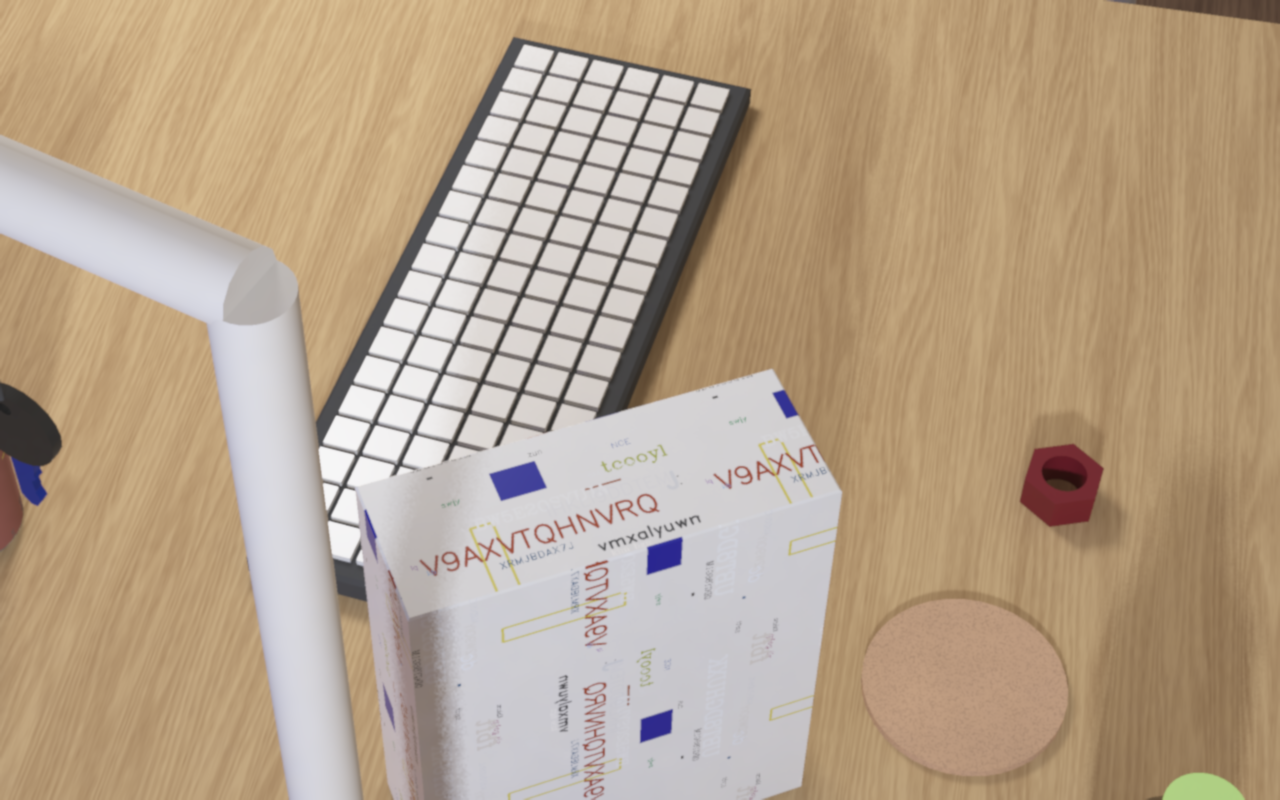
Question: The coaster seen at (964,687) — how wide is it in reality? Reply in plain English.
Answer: For the coaster seen at (964,687), the width is 8.7 cm.

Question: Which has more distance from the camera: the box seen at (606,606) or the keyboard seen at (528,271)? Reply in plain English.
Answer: Seen from the camera, of the keyboard seen at (528,271) and the box seen at (606,606) the further one is the keyboard.

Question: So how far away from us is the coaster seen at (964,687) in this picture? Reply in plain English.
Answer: The estimated depth of the coaster seen at (964,687) from the camera is 100.4 cm.

